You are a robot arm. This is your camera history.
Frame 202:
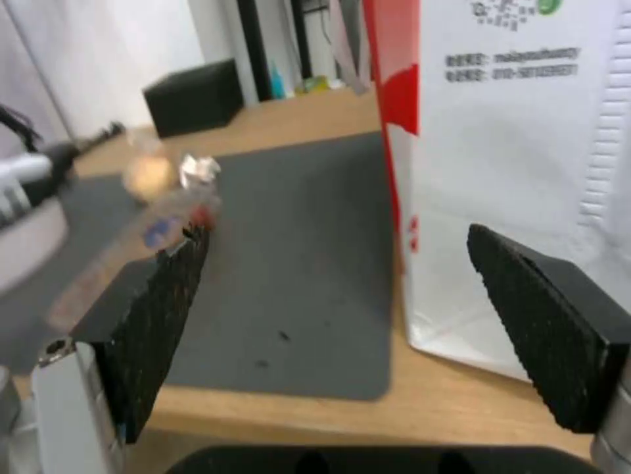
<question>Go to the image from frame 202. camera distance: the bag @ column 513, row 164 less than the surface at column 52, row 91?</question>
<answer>yes</answer>
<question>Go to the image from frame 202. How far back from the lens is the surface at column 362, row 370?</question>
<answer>25.9 centimetres</answer>
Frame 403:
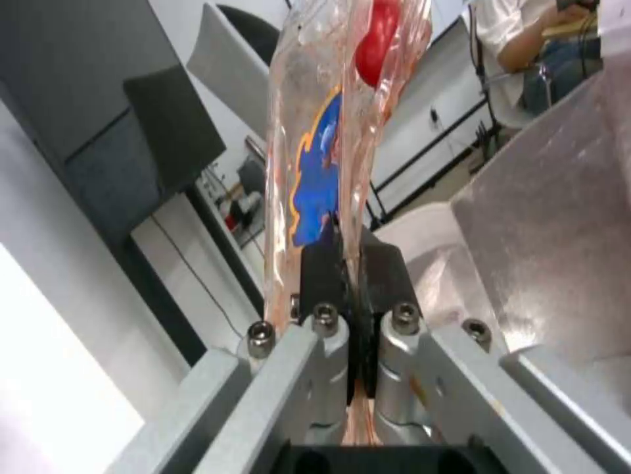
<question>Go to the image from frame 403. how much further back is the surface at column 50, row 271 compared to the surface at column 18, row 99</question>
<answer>10.0 centimetres</answer>
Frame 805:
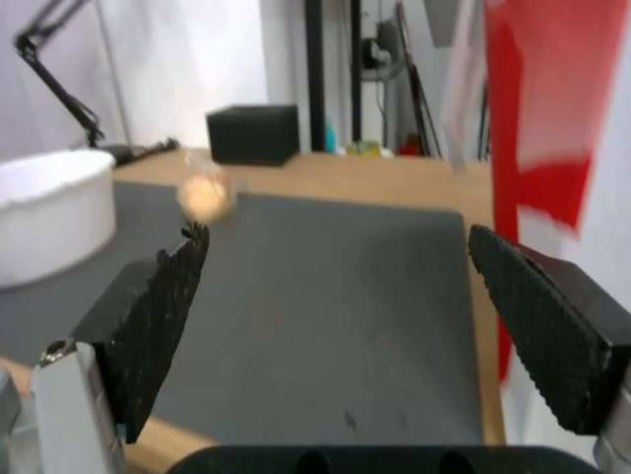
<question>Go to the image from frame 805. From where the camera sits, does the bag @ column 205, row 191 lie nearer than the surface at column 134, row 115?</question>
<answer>yes</answer>
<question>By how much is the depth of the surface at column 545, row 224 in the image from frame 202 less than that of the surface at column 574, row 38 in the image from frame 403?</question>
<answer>96.5 centimetres</answer>
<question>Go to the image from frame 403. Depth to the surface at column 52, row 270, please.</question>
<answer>67.2 centimetres</answer>
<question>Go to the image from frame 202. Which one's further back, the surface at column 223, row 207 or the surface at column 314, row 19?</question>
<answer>the surface at column 314, row 19</answer>
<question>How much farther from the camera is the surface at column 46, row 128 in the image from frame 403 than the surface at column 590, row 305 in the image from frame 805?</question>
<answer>51.8 centimetres</answer>
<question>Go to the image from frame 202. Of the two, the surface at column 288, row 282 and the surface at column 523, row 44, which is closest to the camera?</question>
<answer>the surface at column 523, row 44</answer>
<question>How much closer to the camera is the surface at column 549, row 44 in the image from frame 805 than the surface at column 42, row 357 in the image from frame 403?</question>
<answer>50.0 centimetres</answer>
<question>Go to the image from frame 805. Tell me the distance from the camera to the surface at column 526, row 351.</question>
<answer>9.3 centimetres</answer>
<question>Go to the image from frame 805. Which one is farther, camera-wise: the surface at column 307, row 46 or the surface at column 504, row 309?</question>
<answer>the surface at column 307, row 46</answer>
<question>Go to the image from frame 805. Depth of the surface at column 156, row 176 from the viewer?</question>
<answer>76.3 centimetres</answer>
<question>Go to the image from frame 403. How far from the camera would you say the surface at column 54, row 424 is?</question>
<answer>71.1 centimetres</answer>
